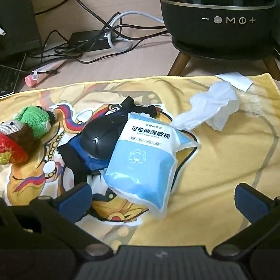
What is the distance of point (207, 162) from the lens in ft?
0.839

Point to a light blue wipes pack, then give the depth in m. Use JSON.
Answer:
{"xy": [144, 158], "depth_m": 0.224}

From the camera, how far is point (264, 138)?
0.260 m

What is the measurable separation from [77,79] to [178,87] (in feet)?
0.725

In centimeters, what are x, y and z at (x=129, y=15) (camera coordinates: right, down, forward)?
(-3.1, -31.0, 49.9)

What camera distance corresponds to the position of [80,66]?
49.1 centimetres

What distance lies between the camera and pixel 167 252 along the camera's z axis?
55 mm

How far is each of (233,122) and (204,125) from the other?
4.1 cm

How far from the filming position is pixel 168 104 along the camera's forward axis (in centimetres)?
33.4

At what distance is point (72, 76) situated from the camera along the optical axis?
0.467 meters

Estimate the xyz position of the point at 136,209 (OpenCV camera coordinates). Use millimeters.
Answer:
(-5, 74, 232)

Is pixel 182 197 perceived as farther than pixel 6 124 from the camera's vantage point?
No

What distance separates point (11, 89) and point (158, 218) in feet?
1.483

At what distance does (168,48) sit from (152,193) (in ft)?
1.239

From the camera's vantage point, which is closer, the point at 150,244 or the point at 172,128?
the point at 150,244

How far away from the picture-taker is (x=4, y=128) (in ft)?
0.900

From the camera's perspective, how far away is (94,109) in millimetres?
363

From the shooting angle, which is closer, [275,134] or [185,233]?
[185,233]
